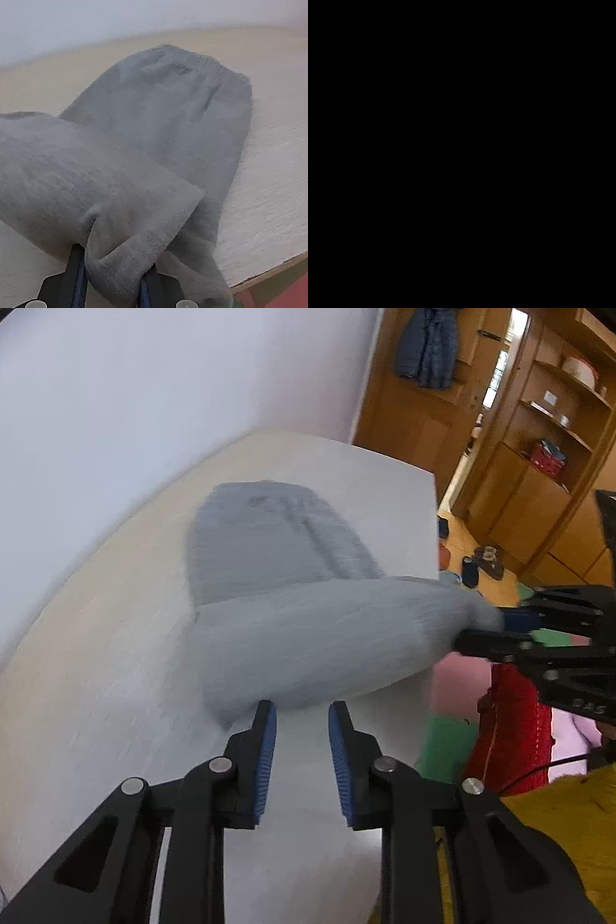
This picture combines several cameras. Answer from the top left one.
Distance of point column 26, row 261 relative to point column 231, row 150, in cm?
17.2 cm

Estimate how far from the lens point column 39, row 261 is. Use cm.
16.1 cm

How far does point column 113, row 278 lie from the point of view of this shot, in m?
0.089 m

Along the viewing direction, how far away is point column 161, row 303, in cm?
7.5 cm

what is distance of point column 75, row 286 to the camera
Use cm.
7.9 cm

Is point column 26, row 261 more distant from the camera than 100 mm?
yes

